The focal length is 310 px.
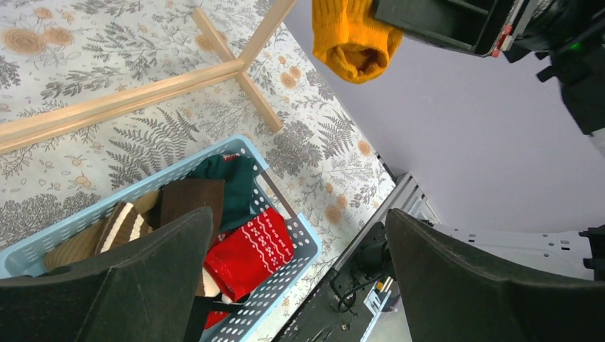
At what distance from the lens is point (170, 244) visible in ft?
0.337

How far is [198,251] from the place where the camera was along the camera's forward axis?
130 millimetres

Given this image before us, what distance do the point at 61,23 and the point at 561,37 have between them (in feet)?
1.936

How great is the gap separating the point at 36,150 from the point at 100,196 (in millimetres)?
85

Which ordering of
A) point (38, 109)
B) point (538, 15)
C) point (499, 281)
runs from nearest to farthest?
1. point (499, 281)
2. point (538, 15)
3. point (38, 109)

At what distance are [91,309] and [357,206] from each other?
607 millimetres

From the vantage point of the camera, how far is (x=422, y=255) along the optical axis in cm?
10.5

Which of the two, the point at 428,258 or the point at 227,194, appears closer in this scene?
the point at 428,258

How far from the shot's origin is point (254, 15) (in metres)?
0.683

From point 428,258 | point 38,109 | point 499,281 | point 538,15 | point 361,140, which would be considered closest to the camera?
point 499,281

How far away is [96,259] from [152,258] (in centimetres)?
1.4

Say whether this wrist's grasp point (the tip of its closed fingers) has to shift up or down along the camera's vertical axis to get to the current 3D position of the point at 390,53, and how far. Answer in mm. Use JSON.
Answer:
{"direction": "up", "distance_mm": 97}

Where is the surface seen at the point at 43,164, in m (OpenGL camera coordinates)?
(-0.307, 0.011, -0.357)

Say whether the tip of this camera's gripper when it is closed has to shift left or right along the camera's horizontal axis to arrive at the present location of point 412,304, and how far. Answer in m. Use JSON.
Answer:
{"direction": "right", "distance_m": 0.043}

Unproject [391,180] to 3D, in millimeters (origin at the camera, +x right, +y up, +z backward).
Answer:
(215, -16, -755)

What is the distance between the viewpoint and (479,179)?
2.345 feet

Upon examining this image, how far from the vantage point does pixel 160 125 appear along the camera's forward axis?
0.460m

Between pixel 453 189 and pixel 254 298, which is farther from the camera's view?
pixel 453 189

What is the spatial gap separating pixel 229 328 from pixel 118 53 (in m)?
0.429

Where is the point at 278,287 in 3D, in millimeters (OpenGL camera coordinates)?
(-34, -150, -406)

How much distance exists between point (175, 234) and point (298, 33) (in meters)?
0.746

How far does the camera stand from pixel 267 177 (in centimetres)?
44.0

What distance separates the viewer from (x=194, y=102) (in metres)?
0.510

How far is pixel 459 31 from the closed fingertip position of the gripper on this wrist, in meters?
0.164

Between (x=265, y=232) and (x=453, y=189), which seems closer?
(x=265, y=232)

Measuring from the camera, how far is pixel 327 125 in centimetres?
69.0

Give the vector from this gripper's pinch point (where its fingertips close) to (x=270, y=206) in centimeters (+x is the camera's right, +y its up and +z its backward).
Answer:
(-4.8, -3.0, -31.6)
